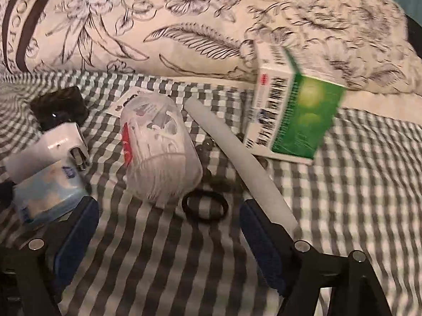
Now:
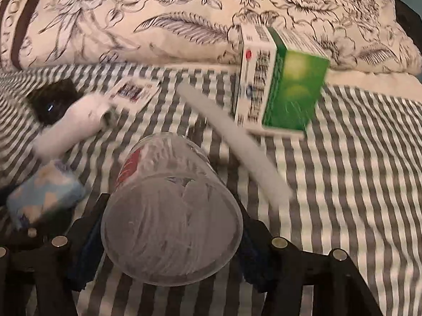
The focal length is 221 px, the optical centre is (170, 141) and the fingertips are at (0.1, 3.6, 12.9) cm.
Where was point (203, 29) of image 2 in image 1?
[215, 43]
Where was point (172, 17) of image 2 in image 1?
[184, 28]
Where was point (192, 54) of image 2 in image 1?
[202, 68]
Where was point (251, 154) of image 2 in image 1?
[258, 180]
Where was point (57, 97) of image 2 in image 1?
[62, 104]
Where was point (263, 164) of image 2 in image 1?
[270, 189]
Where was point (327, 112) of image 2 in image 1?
[336, 136]
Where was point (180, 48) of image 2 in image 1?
[190, 60]
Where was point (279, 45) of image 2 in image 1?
[294, 70]
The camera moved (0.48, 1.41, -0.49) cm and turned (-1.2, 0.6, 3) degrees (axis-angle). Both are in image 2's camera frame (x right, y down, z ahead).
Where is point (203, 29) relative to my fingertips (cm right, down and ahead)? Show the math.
In image 1: (215, 43)
Lens distortion: too large to triangulate
Depth ~ 28.8 cm
Right of the camera ~ 4.9 cm
Down from the camera ~ -16.2 cm
From the fingertips = (right, down, depth) - fingertips = (4.9, -16.2, 28.8) - (0.1, 3.6, 12.9) = (4.8, -19.8, 15.9) cm
Is that point where the fingertips would close? no
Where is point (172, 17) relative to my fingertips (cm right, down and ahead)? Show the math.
In image 1: (184, 28)
Lens distortion: too large to triangulate
Depth ~ 28.7 cm
Right of the camera ~ 0.4 cm
Down from the camera ~ -18.2 cm
From the fingertips = (right, down, depth) - fingertips = (0.4, -18.2, 28.7) - (0.1, 3.6, 12.9) = (0.3, -21.8, 15.8) cm
Is that point where the fingertips would close? no
